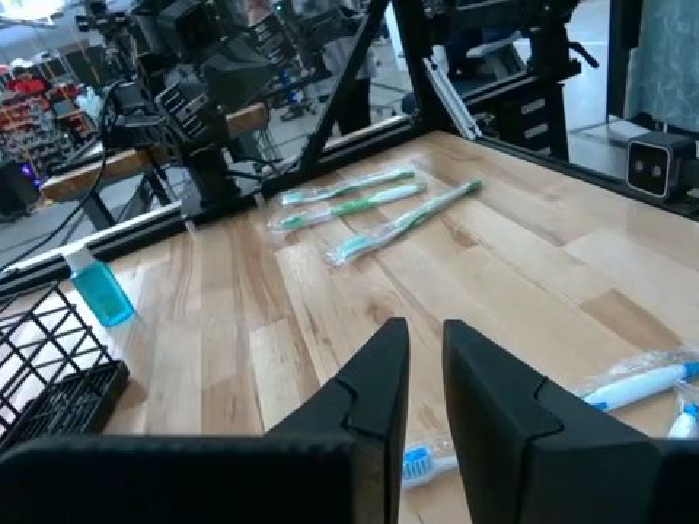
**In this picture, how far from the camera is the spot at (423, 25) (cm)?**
75.9cm

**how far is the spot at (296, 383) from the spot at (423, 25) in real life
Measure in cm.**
66.5cm

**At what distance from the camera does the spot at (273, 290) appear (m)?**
0.415m

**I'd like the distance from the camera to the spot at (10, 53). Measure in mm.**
3458mm

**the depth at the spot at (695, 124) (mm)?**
2124mm

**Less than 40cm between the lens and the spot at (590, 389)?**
yes

